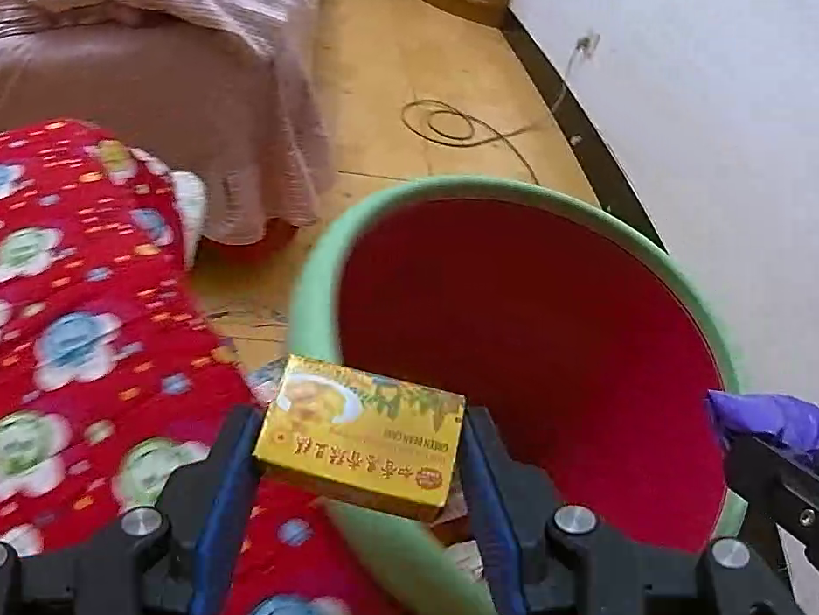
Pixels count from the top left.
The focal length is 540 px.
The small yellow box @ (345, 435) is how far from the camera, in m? 0.108 m
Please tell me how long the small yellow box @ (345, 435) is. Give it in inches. 1.6 in
